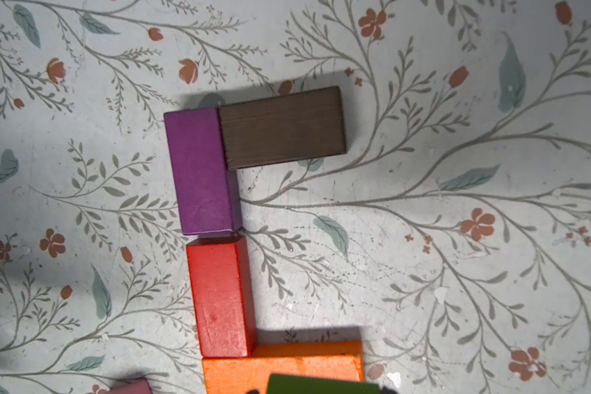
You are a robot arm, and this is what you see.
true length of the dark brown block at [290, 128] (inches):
2
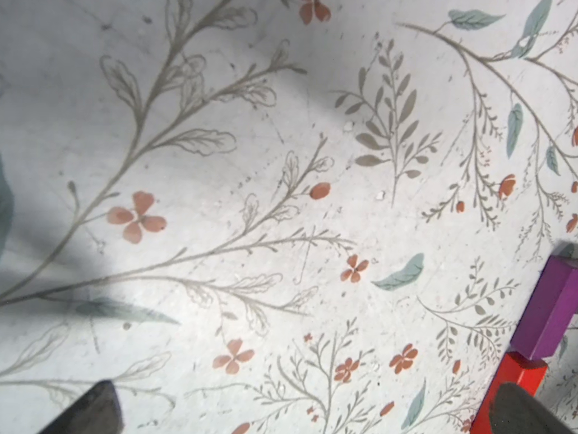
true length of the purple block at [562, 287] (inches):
2
